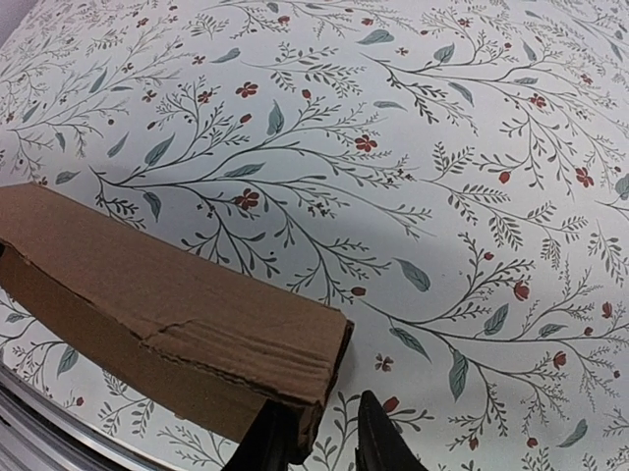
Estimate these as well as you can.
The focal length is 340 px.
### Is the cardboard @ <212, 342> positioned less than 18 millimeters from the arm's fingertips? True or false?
False

